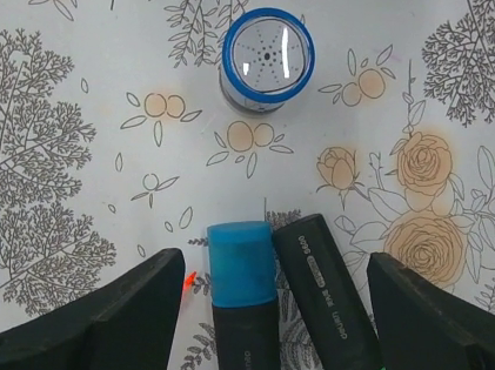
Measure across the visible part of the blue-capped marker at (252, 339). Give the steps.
Real size ≈ 2.6 cm
Opposite edges: (217, 342), (278, 338)
Size in pixels = √((278 - 217)² + (342 - 338)²) = 61 px
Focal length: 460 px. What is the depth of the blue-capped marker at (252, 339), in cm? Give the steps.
Distance from the camera = focal length × real size / size in pixels = 460 × 2.6 / 61 = 19.6 cm
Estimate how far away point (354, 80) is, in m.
0.20
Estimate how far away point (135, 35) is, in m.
0.18
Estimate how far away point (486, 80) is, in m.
0.20
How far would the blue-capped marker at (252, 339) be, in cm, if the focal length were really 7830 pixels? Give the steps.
Distance from the camera = focal length × real size / size in pixels = 7830 × 2.6 / 61 = 333.7 cm
